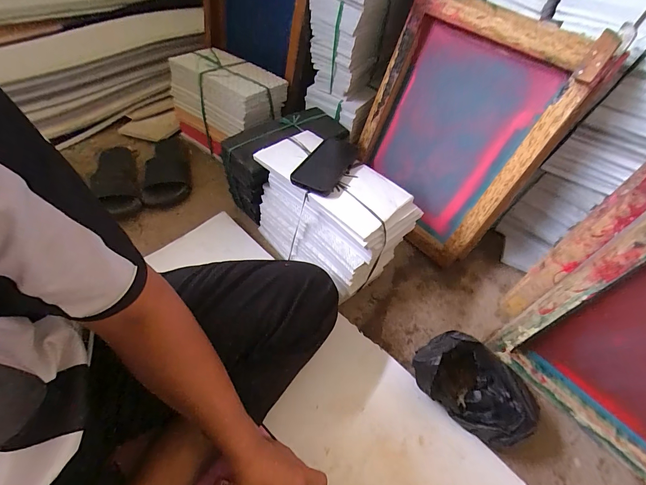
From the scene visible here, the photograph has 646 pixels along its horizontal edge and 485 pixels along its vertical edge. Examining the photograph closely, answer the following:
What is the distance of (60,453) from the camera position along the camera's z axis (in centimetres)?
29.7

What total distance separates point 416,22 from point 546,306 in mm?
552

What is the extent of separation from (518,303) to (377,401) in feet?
1.138

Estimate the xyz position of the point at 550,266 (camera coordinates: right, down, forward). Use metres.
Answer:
(0.409, 0.043, 0.559)

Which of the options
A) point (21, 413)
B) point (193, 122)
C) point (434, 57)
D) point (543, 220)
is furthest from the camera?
point (193, 122)

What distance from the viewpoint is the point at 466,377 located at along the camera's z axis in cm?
53.7

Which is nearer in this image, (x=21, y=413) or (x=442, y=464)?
(x=21, y=413)

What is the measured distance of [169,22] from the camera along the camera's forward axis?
101.2 cm

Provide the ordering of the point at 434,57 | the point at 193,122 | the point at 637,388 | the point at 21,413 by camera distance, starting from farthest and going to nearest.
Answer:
the point at 193,122 → the point at 434,57 → the point at 637,388 → the point at 21,413

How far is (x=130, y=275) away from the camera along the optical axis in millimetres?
311

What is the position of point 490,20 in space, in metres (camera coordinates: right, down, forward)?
(0.284, -0.376, 0.528)

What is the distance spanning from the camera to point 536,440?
53.5 cm

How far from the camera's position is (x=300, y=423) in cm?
52.0

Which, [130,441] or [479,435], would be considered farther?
[479,435]

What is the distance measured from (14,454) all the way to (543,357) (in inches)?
28.99

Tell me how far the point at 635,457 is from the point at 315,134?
80.9 cm

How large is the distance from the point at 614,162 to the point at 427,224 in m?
0.348

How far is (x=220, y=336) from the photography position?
1.518 ft

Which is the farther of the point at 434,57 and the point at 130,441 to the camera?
the point at 434,57

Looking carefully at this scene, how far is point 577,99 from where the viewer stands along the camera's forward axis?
1.591 ft

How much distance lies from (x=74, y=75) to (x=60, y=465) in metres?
1.059

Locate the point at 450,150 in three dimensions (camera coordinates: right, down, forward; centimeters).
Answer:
(28.1, -20.2, 68.4)

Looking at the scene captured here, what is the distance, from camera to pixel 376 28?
638 millimetres
